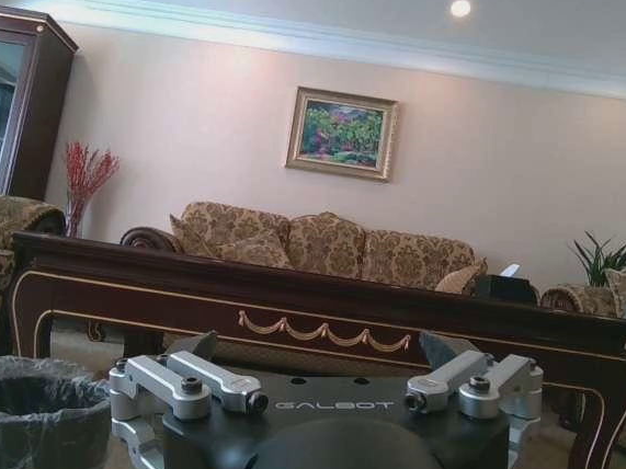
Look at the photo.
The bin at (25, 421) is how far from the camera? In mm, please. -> Depth: 508 mm.
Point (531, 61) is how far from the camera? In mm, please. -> Depth: 3470 mm.
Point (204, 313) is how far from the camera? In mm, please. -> Depth: 1125 mm.
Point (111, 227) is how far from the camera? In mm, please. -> Depth: 3230 mm.
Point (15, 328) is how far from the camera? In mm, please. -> Depth: 1103 mm.
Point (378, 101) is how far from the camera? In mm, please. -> Depth: 3404 mm.
